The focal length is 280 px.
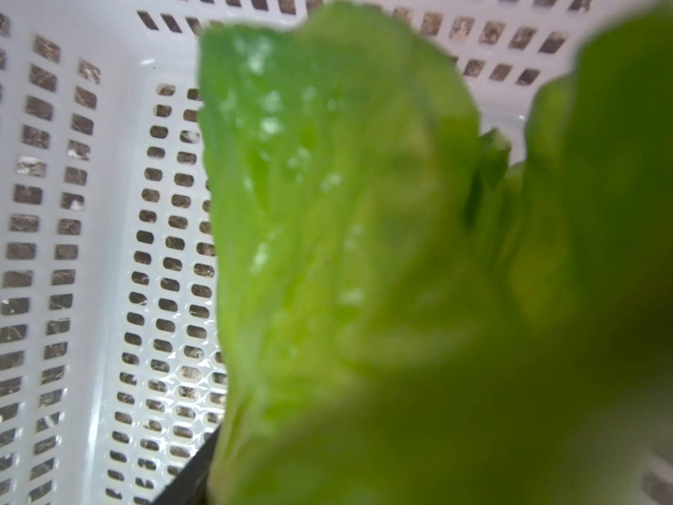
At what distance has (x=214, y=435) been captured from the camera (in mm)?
72

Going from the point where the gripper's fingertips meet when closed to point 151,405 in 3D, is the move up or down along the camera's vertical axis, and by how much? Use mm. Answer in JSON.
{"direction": "down", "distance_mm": 22}

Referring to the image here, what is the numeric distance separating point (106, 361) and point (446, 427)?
0.167 metres

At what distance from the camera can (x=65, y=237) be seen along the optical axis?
12.5 centimetres

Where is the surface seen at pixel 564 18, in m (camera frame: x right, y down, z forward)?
(0.071, -0.069, 0.087)

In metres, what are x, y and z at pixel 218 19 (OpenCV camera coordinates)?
(-0.046, -0.085, 0.112)

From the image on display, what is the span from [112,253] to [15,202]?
0.127 ft

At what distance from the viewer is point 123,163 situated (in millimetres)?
137

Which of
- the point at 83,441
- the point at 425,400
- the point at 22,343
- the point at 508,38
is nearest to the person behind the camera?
the point at 425,400

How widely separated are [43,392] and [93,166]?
0.314 ft

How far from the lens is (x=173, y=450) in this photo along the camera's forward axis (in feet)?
0.476

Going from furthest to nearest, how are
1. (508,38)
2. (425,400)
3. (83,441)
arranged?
(83,441) → (508,38) → (425,400)

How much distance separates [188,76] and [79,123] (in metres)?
0.048

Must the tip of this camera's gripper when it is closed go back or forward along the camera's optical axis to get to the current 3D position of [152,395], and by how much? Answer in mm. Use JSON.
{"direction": "forward", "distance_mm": 51}

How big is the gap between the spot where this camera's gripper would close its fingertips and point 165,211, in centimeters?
11.7

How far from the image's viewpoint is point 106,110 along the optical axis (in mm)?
129

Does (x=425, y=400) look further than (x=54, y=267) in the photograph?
No

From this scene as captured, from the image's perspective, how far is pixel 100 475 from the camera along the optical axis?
0.149 metres

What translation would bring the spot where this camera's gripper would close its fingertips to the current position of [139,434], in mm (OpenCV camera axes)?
(-102, 36, 52)

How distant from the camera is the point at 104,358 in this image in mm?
146

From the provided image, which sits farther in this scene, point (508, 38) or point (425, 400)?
point (508, 38)

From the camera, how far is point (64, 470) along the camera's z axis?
5.56 inches

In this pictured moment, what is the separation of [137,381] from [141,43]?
0.488 ft

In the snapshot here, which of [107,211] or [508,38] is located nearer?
[508,38]

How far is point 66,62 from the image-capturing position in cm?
11.4

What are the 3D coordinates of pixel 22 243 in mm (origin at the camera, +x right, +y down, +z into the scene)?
(-122, -4, 113)

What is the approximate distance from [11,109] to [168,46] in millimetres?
61
